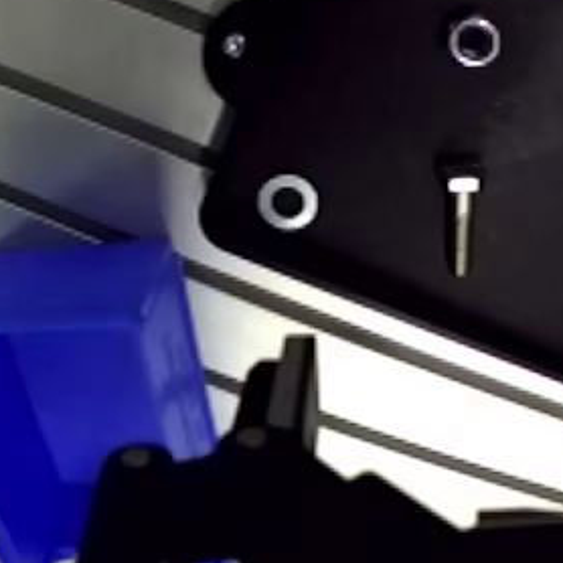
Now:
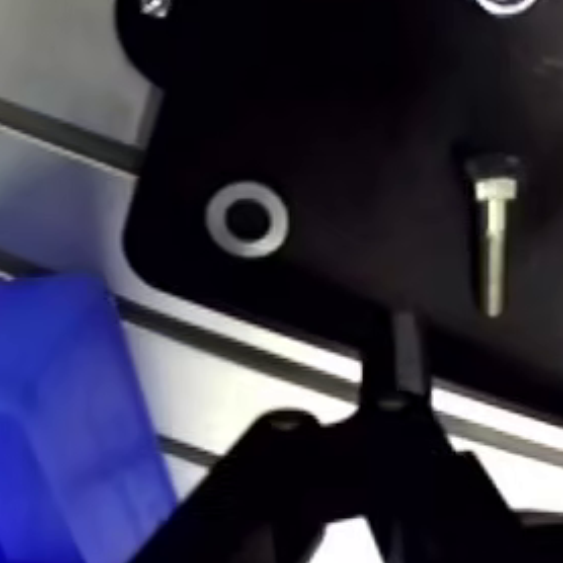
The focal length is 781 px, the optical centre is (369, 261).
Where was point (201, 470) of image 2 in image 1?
[233, 397]
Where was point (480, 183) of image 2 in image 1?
[453, 180]
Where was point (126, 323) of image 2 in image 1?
[188, 278]
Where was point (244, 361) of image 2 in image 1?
[273, 308]
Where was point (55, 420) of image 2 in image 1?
[153, 335]
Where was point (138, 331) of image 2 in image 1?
[196, 285]
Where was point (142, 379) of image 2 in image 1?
[195, 324]
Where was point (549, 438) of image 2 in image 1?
[502, 377]
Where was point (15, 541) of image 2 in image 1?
[70, 464]
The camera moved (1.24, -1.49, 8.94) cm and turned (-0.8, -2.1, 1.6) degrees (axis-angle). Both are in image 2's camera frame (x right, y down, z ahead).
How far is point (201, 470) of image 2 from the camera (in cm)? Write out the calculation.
Same point in image 1: (233, 397)
Lens distortion: too large to triangulate
Depth ≈ 27.1 cm
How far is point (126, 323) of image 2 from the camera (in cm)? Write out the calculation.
Same point in image 1: (188, 278)
Lens distortion: too large to triangulate
Depth ≈ 24.2 cm
